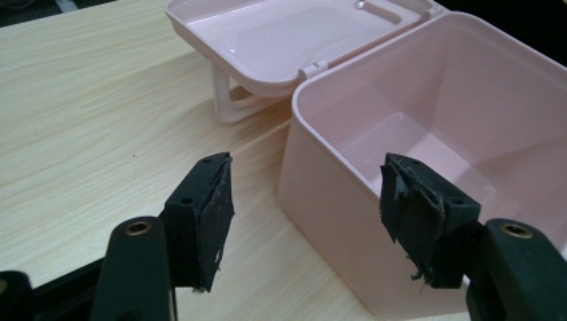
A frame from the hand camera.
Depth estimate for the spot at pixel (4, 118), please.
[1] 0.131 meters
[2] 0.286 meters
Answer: 2
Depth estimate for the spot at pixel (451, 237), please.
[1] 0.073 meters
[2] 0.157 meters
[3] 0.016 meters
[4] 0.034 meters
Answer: 1
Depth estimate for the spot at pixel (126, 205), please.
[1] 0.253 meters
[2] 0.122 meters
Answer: 1
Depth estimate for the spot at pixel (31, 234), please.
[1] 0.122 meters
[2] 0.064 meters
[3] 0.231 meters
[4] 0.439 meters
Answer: 3
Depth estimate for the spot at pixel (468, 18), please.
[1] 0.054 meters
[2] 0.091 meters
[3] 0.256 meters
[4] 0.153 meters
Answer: 3
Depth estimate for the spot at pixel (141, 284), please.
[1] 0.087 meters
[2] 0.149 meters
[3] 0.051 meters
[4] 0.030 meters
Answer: 3
